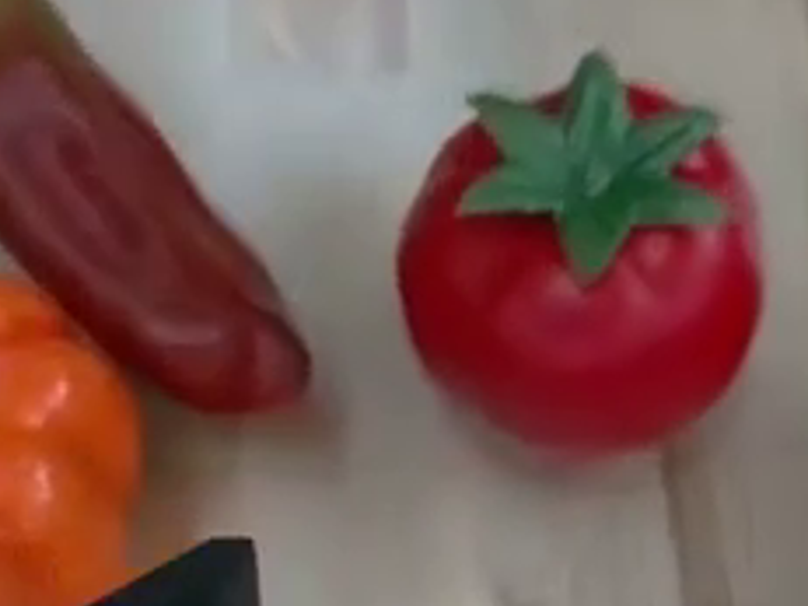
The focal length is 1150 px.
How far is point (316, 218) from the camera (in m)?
0.26
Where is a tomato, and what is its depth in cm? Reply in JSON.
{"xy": [578, 264], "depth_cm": 18.1}
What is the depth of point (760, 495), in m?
0.24
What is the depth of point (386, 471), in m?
0.24
